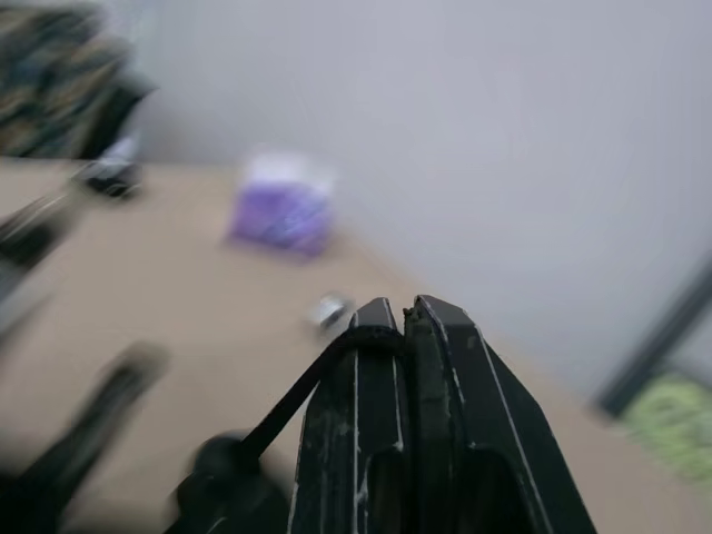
Input: Seen from the camera, which is farther off, the spot at pixel column 335, row 315 or the spot at pixel column 19, row 124?
Output: The farther one is the spot at pixel column 19, row 124.
Input: Say which is nearer to the lens: the spot at pixel column 325, row 231 or the spot at pixel column 312, row 405.
Output: The spot at pixel column 312, row 405, it seems.
Input: If you stretched a string from the spot at pixel column 520, row 402 straight to the spot at pixel column 335, row 315, how long would it be? No need to be exact.
Output: The distance is about 325 millimetres.
